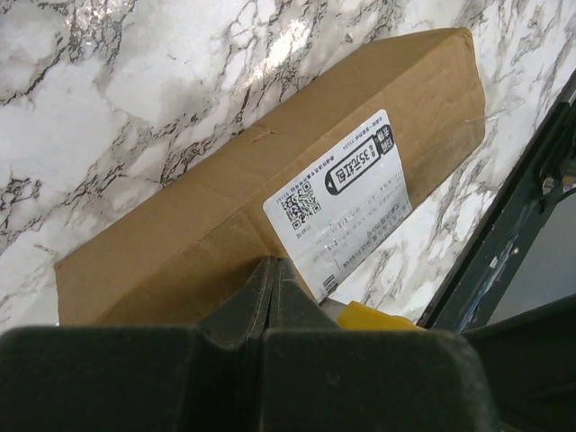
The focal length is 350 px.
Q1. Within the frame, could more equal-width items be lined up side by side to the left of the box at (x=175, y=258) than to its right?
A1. No

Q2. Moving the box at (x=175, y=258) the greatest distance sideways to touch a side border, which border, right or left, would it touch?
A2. Right

